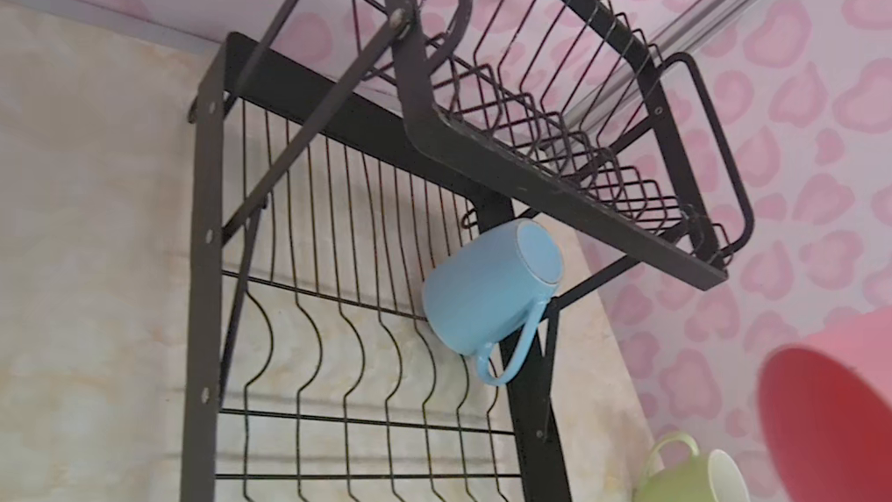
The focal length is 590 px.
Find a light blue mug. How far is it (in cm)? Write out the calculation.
Pixel: (488, 299)
Opposite edges: (449, 348), (555, 242)
Size in pixels = √((555 − 449)² + (348 − 242)²) = 150 px
Actual size ≈ 12.2 cm
Depth = focal length × actual size ÷ size in pixels = 590 × 12.2 ÷ 150 = 48.0 cm
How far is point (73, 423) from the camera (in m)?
0.318
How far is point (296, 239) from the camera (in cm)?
44.6
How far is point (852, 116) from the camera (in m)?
0.650
